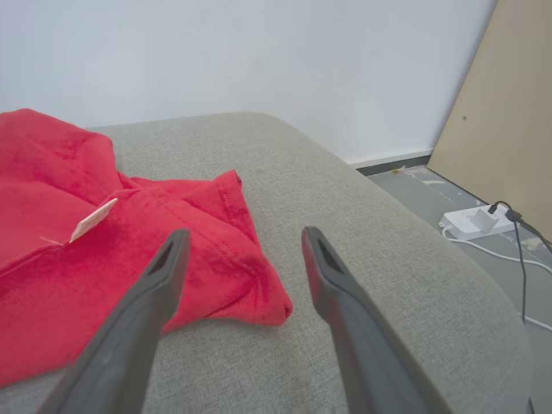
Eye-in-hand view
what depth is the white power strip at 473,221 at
About 0.831 metres
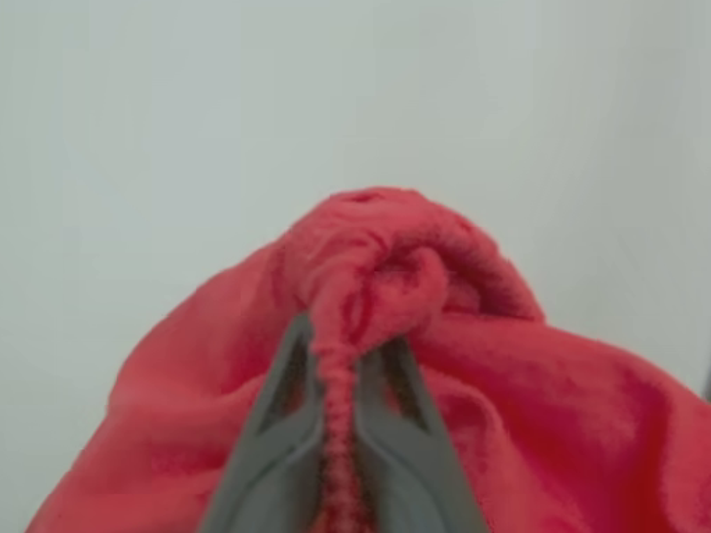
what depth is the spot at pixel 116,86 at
About 0.454 metres
